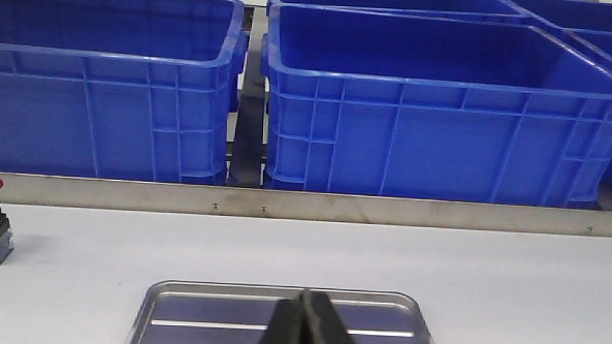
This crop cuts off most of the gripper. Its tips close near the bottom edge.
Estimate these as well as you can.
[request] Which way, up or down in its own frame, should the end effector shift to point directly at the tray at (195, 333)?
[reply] Down.
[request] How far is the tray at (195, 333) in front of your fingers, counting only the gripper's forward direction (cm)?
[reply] Around 24.3 cm.
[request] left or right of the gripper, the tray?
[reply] Left.
